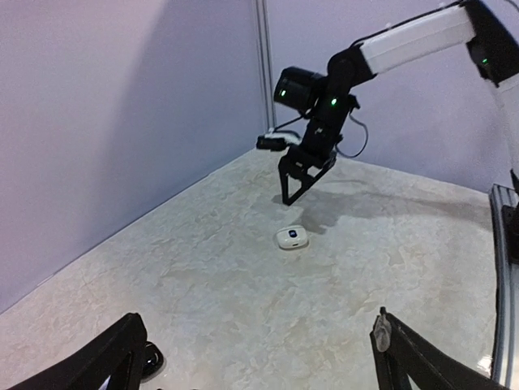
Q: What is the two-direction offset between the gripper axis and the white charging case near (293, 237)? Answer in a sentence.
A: Aligning the claw with the white charging case near (293, 237) in gripper coordinates takes 5.9 cm to the right and 17.8 cm down.
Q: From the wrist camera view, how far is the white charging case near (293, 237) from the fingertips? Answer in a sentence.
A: The straight-line distance between the gripper tips and the white charging case near (293, 237) is 37.5 cm.
